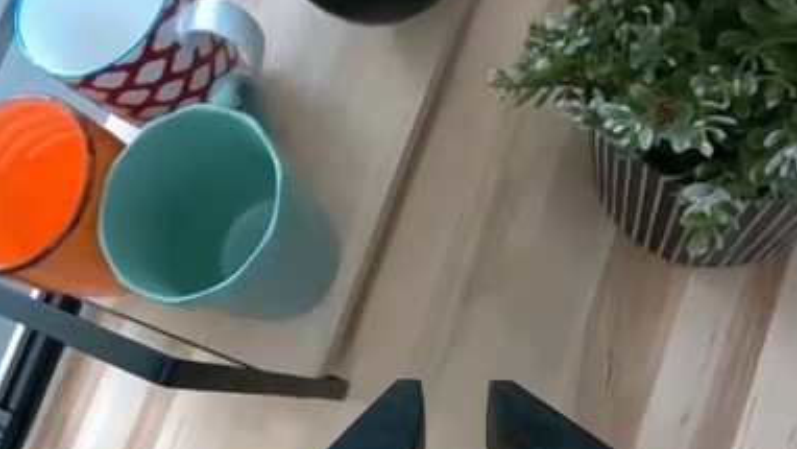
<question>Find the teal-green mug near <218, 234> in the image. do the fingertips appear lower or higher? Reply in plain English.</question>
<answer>In the image, the fingertips appear lower than the teal-green mug near <218, 234>.</answer>
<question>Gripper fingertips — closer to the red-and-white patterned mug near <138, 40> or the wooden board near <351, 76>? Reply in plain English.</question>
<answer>Between the red-and-white patterned mug near <138, 40> and the wooden board near <351, 76>, my fingertips are closest to the red-and-white patterned mug.</answer>
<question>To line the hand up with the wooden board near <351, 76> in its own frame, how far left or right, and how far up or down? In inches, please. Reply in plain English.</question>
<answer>To center the wooden board near <351, 76> on the tool axis, the gripper moves 1.6 in to the left and 1.6 in up.</answer>
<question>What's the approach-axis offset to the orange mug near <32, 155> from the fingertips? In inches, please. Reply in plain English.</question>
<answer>For the fingertips to be even with the orange mug near <32, 155>, the arm must advance 9.1 in.</answer>
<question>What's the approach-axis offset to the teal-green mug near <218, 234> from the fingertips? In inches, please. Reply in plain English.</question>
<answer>The teal-green mug near <218, 234> lies ahead of the gripper tips, along the gripper axis, by 10.2 in.</answer>
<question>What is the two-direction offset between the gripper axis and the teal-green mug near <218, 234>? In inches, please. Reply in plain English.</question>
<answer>The sideways and vertical offset from the gripper's axis to the teal-green mug near <218, 234> is 4.4 in to the left and 1.6 in down.</answer>
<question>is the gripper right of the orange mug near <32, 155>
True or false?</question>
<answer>true</answer>
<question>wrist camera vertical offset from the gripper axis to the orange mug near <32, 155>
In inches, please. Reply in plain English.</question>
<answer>Relative to where the jaws point in the wrist view, the orange mug near <32, 155> is 0.3 in up.</answer>
